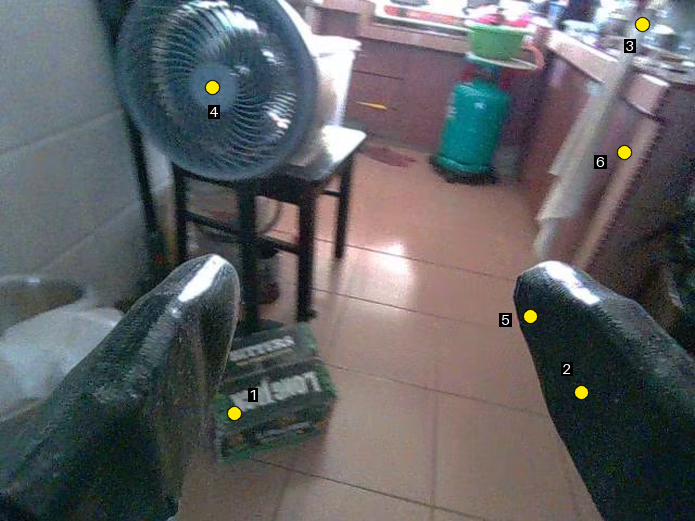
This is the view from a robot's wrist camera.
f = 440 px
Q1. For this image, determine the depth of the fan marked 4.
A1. 22 in

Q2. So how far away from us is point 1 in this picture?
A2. 31 in

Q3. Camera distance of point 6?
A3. 42 in

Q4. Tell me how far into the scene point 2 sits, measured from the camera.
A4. 3 in

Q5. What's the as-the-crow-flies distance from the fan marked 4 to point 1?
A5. 21 in

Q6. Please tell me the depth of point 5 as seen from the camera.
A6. 4 in

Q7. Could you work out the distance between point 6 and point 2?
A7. 48 in

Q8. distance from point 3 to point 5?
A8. 50 in

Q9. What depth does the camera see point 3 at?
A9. 40 in

